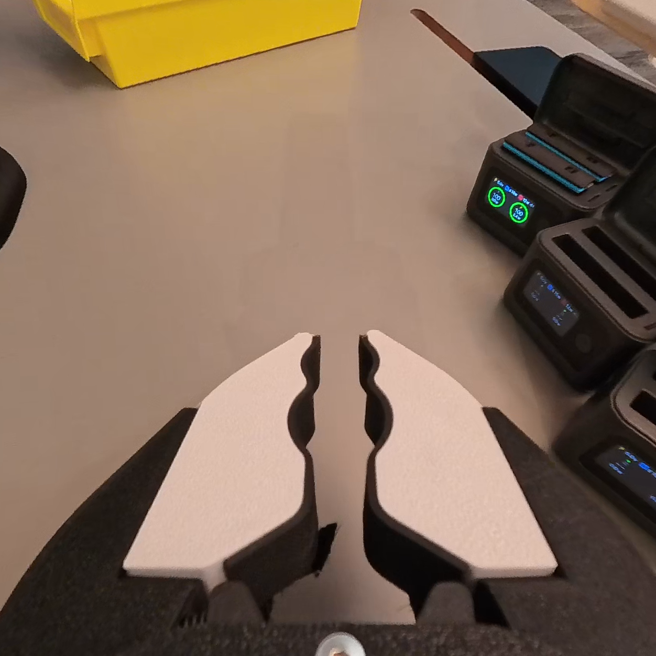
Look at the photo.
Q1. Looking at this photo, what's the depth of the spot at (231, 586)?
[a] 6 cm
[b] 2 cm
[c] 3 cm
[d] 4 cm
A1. [a]

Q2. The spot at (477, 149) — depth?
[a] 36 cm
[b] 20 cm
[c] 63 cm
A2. [a]

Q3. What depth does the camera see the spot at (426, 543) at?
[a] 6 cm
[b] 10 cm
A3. [a]

